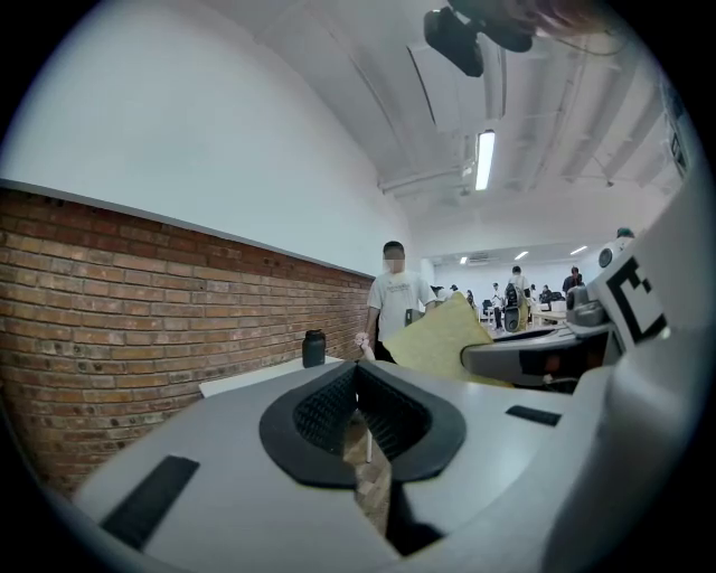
Is the bread near <442, 340> out past 0.11 m from the camera? Write 1 for yes and 0 for no. -> 1
How far are point <295, 358> and the bread near <442, 340> from each other? A rough figure will do. Use a full sentence. -> From point <295, 358> to the bread near <442, 340> it is 1.10 m.
Along the viewing direction, how far away is point <320, 149>? A rough figure will do. Use a full sentence. -> From the viewpoint of this photo, point <320, 149> is 1.15 m away.
Work out how far point <378, 265> is from the camera's viewpoint. A rough figure will do. Use a full sentence. -> Measured from the camera, point <378, 265> is 2.00 m away.
Point <295, 358>: how much farther than point <235, 209>? A rough figure will do. Use a full sentence. -> In this image, point <295, 358> is behind point <235, 209> by roughly 0.41 m.
Is point <298, 310> nearer to the camera than point <225, 252>, or the other way round? Use a full sentence. -> Of point <225, 252> and point <298, 310>, the lower depth value goes to point <225, 252>.
